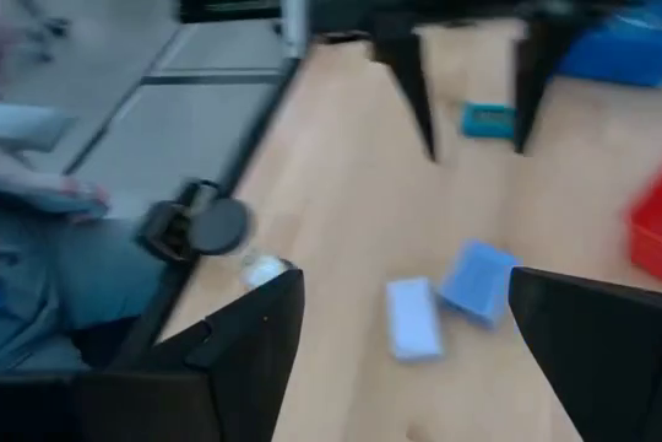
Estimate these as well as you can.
**Does the block at (x=413, y=317) lie on the left-hand or right-hand side of the gripper? Tell me briefly.**
Easy: right.

**Given the gripper's current pointing direction, how far ahead of the fingertips is the block at (x=413, y=317)? Tell me briefly.**
Roughly 6.6 inches ahead of the tips.

